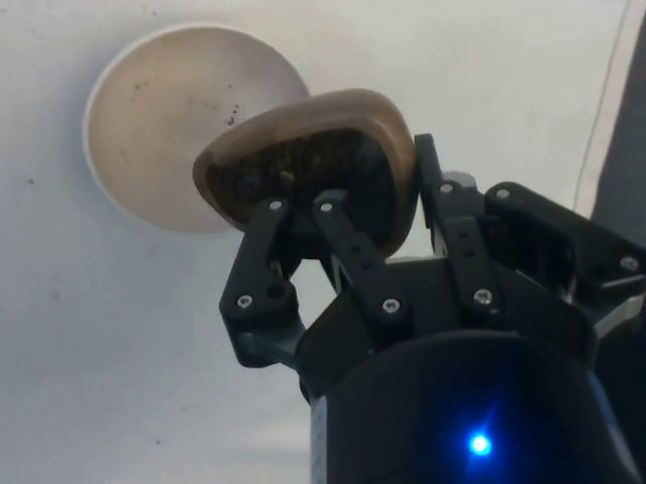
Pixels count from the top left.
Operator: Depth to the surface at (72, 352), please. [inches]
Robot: It's 17.6 inches away.
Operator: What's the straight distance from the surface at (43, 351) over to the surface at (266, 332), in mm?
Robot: 342 millimetres
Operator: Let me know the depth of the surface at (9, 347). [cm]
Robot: 42.7 centimetres or so.
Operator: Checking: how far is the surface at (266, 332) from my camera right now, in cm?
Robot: Somewhere near 15.4 centimetres.
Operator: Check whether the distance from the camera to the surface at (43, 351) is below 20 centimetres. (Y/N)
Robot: N.
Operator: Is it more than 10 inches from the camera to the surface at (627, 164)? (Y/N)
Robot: Y.
